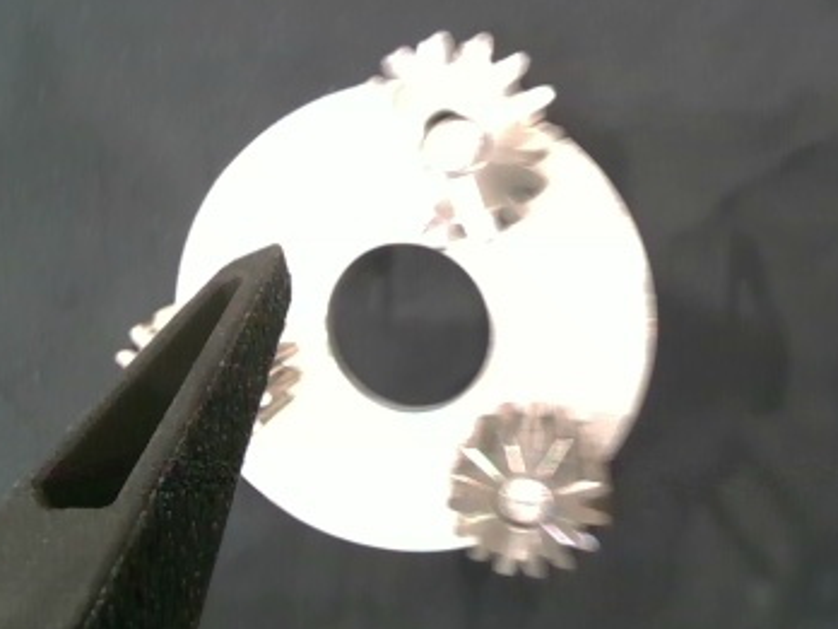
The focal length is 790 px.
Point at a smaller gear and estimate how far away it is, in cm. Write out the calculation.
Position in the image: (533, 485)
Endpoints: (453, 491), (608, 491)
Size in pixels = 608 - 453 = 155 px
Physical size: about 4.4 cm
Distance from the camera = focal length * physical size / size in pixels = 790 * 4.4 / 155 = 22.4 cm
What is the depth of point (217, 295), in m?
0.111
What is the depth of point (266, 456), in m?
0.239
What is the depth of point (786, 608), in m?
0.245
